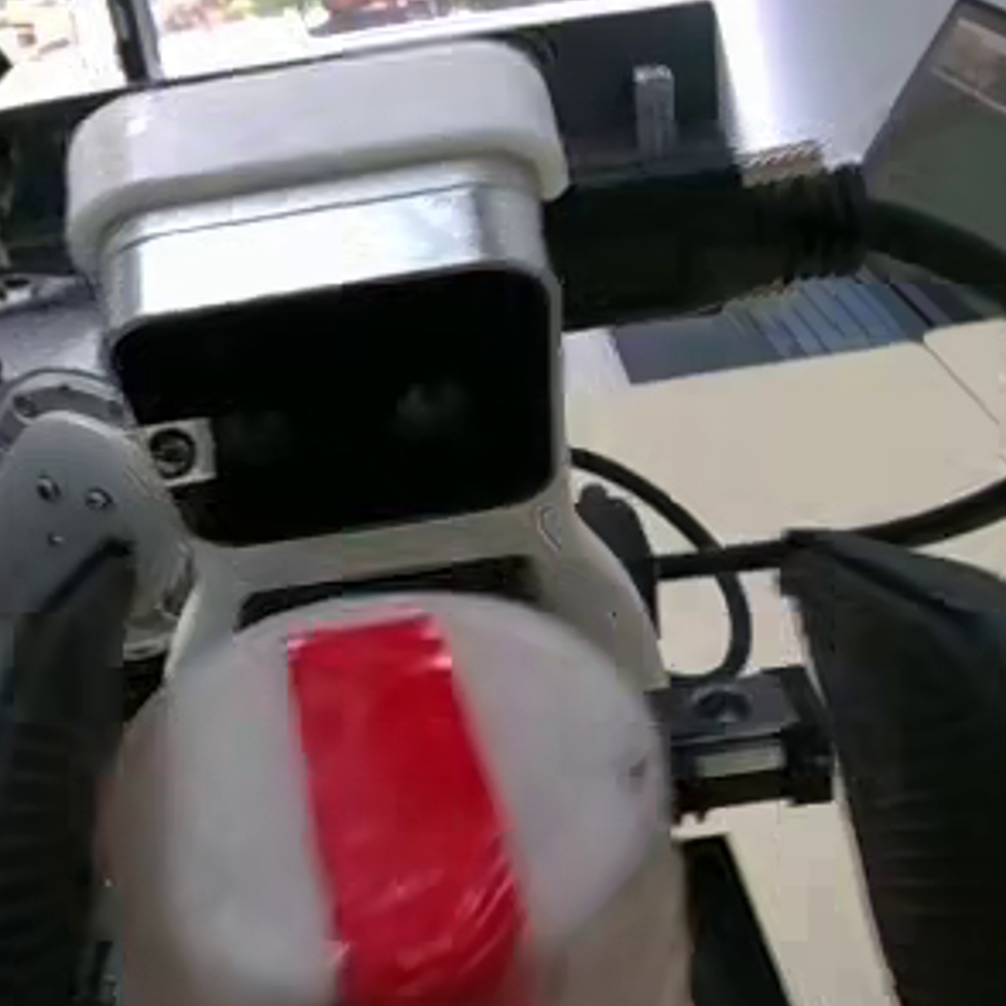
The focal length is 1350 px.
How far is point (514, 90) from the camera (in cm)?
11.7
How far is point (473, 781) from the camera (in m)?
0.085
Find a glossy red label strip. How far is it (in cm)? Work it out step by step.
Pixel: (405, 816)
Edges: (329, 889), (508, 860)
Size in pixels = sqrt((508 - 329)^2 + (889 - 860)^2) = 181 px
Actual size ≈ 1.1 cm
Depth = focal length * actual size / size in pixels = 1350 * 1.1 / 181 = 8.2 cm
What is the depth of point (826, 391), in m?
0.640
